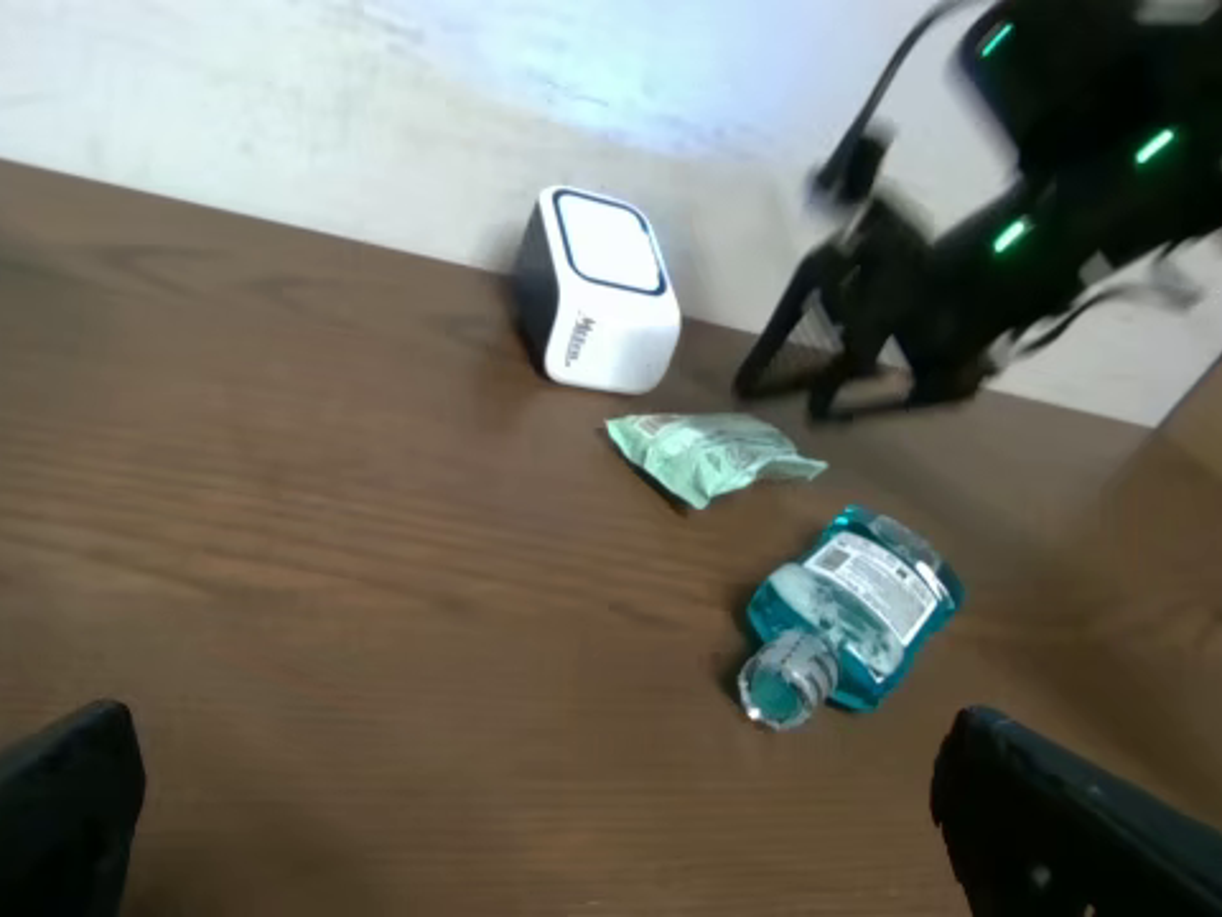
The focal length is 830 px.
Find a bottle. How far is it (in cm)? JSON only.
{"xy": [846, 610], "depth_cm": 36.4}
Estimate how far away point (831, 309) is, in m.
0.38
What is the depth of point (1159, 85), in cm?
30.8
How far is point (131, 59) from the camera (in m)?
0.47
